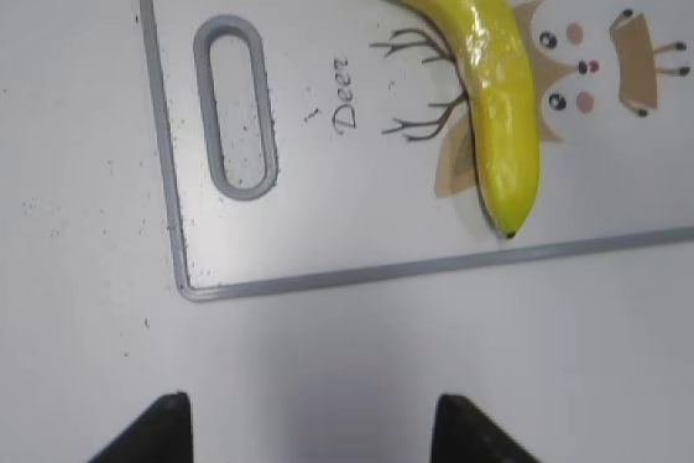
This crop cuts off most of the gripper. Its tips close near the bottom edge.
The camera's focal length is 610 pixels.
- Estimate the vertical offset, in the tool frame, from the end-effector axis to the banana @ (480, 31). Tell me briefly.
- You'd move 8.2 centimeters up.
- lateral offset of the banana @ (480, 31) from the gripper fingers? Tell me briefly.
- Approximately 9.2 centimeters right.
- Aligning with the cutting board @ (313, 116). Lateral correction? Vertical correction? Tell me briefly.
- It needs 0.3 centimeters right and 3.7 centimeters up.
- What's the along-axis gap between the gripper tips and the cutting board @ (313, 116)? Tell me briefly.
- 26.9 centimeters ahead.
